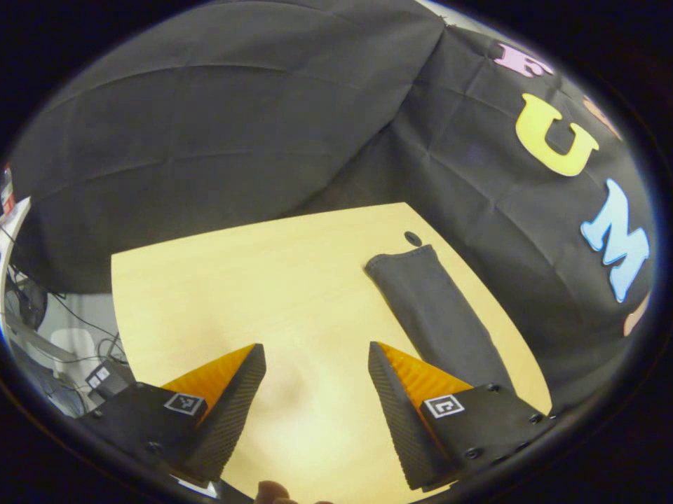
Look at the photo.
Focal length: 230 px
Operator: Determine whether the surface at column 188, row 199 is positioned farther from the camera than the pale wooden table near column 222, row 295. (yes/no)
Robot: Yes.
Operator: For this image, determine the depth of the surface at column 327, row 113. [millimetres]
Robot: Roughly 822 mm.
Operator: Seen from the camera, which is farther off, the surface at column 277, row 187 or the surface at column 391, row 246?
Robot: The surface at column 277, row 187.
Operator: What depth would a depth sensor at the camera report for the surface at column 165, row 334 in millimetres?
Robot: Roughly 225 mm.
